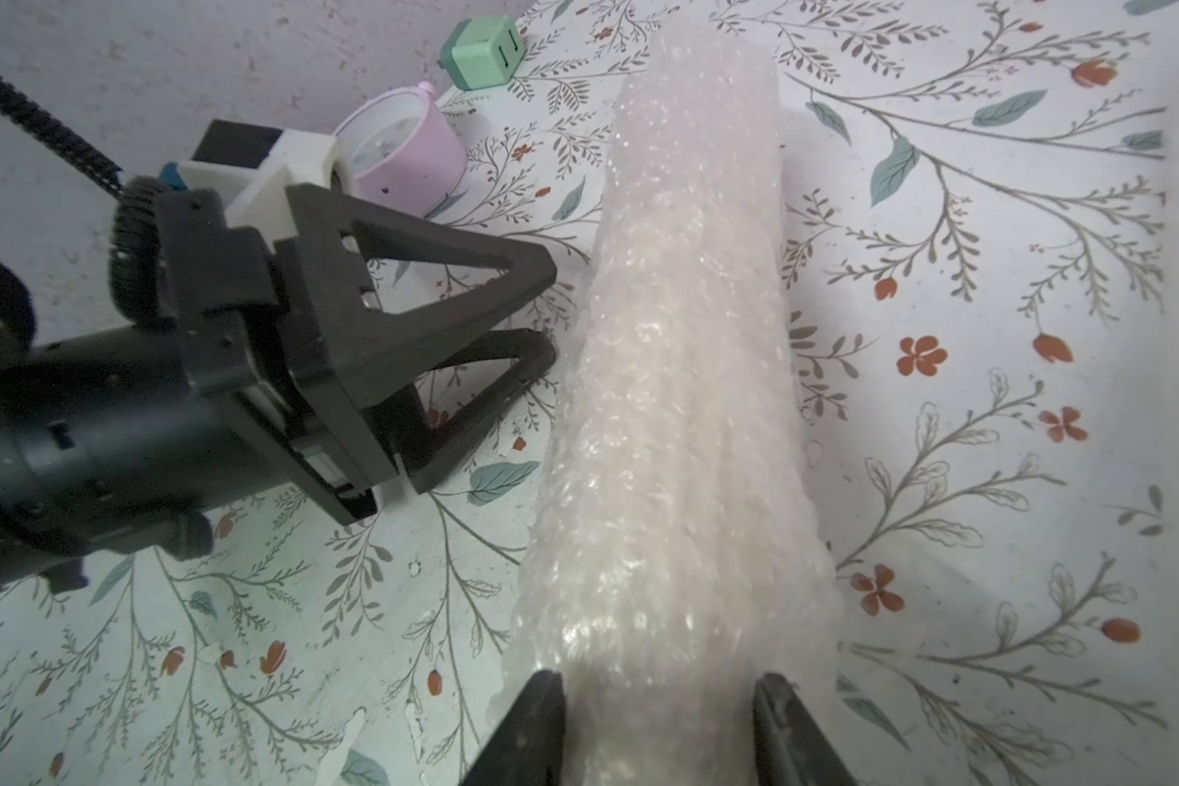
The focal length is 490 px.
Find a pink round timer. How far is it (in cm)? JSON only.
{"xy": [405, 152], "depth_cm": 28.5}
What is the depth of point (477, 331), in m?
0.159
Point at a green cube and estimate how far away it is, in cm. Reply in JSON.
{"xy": [483, 52], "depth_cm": 33.8}
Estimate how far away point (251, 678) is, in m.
0.197
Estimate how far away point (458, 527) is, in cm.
20.0
